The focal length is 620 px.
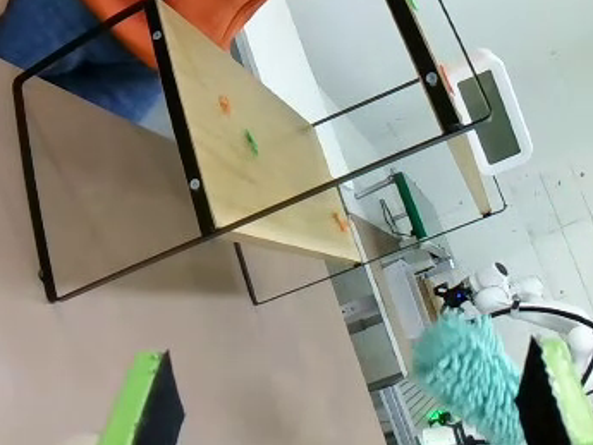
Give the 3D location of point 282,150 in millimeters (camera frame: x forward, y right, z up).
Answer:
(637, -14, 74)

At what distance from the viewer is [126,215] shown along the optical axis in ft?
2.05

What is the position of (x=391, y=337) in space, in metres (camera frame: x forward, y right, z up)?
(1.894, 0.291, -0.360)

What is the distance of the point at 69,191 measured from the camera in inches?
21.41

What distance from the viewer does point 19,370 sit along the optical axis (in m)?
0.41

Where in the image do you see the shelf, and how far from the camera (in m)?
(250,152), 0.534 m

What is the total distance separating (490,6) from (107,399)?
8.495ft

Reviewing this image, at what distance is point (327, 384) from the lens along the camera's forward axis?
96.8 centimetres

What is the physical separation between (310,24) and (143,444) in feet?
7.97

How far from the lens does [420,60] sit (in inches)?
14.90

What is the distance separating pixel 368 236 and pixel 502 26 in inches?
55.91

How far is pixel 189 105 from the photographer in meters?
0.44

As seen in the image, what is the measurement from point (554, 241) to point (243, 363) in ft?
9.81

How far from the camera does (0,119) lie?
0.48 metres

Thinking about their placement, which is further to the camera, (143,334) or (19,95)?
(143,334)

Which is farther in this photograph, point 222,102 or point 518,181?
point 518,181

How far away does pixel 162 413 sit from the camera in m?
0.12

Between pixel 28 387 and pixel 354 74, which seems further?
pixel 354 74
